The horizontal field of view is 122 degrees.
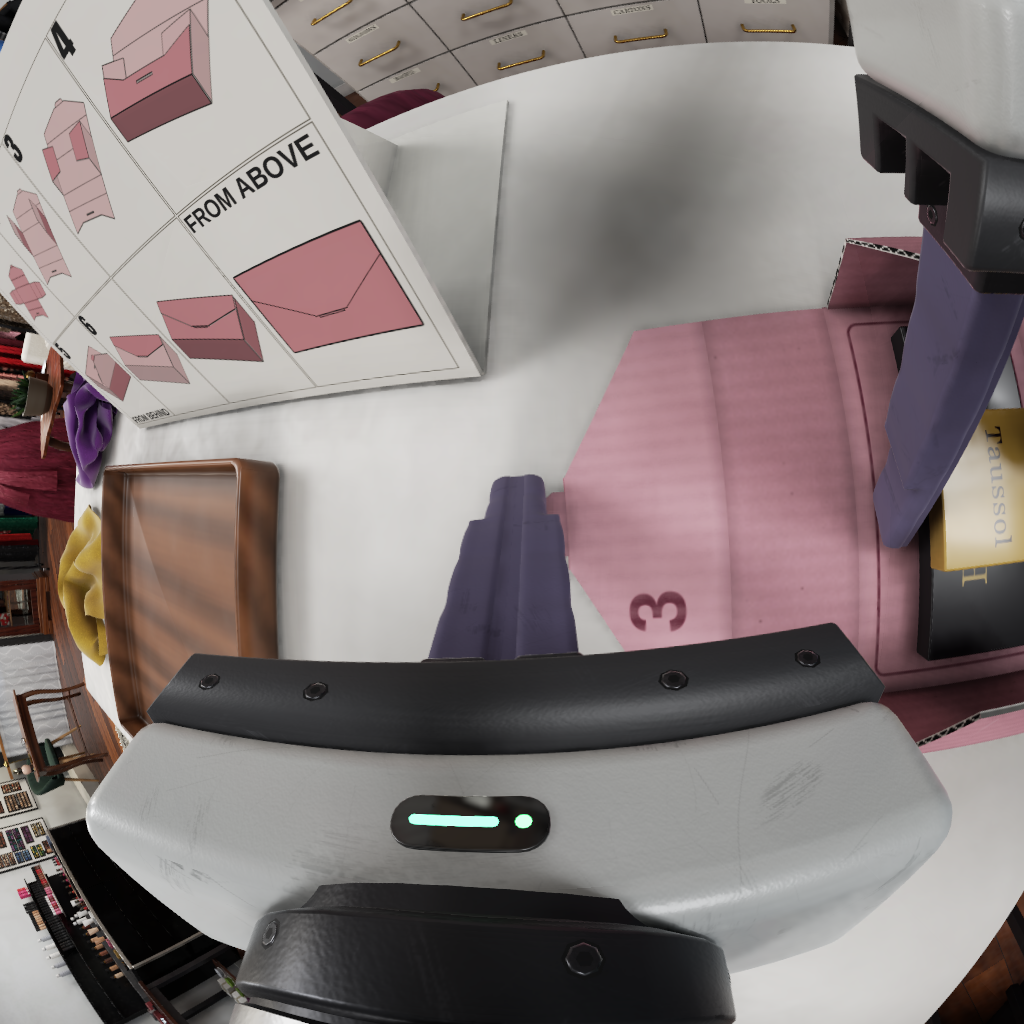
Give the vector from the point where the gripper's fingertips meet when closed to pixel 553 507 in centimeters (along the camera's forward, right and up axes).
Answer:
(0.0, 1.4, -0.3)

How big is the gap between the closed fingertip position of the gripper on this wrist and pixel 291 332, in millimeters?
151

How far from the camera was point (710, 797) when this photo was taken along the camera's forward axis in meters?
0.047

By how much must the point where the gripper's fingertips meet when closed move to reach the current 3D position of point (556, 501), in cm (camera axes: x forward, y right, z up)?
(0.0, 1.6, 0.0)

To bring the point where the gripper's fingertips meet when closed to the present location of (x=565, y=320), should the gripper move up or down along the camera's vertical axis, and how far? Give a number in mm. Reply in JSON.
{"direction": "up", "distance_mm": 84}

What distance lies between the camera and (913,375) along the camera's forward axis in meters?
0.091

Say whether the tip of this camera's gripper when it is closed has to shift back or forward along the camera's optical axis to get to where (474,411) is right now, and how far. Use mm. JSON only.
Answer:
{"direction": "forward", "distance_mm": 22}

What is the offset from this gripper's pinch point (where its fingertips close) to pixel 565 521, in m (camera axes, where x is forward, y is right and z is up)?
(-0.001, 0.020, -0.009)

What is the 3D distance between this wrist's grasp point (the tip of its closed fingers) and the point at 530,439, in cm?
3.1

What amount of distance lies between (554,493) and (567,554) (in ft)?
0.089

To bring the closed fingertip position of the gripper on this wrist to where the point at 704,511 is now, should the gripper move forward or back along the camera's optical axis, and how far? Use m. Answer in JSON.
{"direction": "back", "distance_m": 0.025}

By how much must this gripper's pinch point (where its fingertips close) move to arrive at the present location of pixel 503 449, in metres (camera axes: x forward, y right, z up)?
(0.015, -0.008, 0.025)

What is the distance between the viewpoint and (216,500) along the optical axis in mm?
321

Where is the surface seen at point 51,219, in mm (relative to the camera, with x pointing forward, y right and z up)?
(157, -283, 180)

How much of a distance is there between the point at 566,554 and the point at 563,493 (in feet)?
0.087

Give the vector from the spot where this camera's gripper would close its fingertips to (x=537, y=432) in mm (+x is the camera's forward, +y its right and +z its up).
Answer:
(8, 8, 32)

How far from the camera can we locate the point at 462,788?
0.176 ft

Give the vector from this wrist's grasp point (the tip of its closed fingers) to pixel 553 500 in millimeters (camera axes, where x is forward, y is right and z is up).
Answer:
(0, 14, 1)

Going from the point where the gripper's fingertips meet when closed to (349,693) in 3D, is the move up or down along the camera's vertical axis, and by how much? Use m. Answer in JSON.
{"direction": "down", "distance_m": 0.034}
